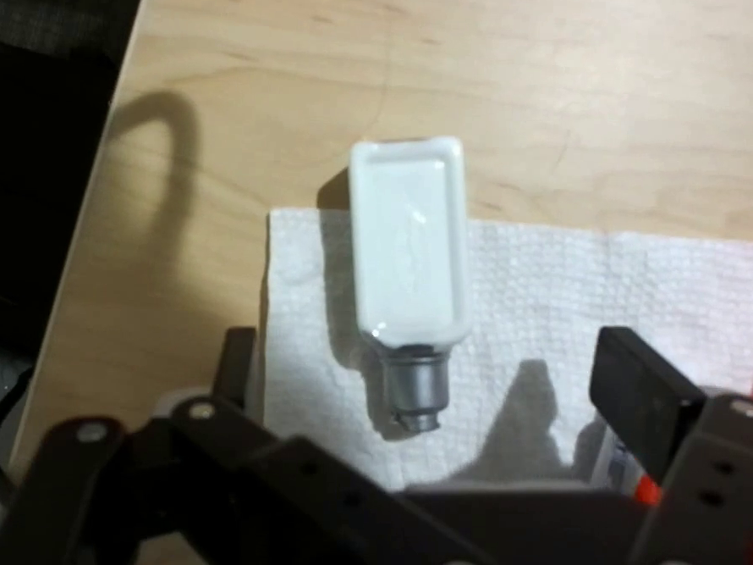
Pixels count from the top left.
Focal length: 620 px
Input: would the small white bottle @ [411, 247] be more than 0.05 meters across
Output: no
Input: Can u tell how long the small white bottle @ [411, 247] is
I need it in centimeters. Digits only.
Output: 8.0
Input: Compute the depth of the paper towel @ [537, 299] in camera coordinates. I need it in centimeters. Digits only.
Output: 18.5
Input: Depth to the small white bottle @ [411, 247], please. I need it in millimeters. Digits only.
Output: 167
